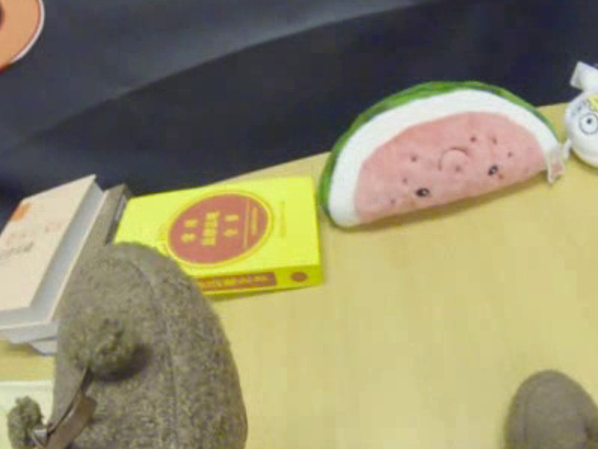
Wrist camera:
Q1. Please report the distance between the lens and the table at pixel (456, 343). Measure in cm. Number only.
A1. 44.6

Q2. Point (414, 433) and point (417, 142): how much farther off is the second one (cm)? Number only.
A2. 15.6

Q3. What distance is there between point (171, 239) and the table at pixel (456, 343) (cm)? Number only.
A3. 36.7

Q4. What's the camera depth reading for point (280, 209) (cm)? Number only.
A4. 61.2

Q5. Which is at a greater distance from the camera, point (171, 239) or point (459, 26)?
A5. point (459, 26)

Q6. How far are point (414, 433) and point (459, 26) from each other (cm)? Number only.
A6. 70.6

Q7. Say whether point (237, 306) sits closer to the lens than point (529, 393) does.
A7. no

